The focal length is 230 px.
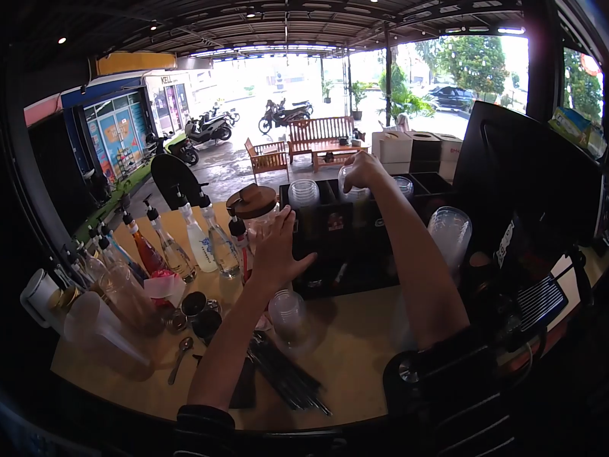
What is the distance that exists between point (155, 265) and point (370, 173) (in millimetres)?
638

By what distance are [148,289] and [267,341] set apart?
0.35 m

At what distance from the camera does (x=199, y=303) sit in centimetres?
50.5

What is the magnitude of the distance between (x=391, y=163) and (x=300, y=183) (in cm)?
43.5

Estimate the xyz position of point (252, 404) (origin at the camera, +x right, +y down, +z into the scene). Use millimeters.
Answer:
(-105, 345, 355)

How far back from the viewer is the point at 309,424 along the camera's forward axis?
0.32m

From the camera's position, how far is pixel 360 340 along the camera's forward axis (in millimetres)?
455

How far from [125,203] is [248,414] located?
533.1 centimetres

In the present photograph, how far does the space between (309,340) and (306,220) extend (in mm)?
260

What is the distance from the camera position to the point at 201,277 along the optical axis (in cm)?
64.3

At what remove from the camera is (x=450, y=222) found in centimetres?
27.2

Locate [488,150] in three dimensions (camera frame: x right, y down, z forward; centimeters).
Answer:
(37.5, -16.5, 35.1)

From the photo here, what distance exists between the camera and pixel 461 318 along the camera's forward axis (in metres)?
0.18

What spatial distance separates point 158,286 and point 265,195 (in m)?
0.38

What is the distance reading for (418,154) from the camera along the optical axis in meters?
1.40

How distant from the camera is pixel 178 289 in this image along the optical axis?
56.4 cm

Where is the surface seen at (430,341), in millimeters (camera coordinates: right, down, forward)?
(129, 114, 192)

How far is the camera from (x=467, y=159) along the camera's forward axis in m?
0.41
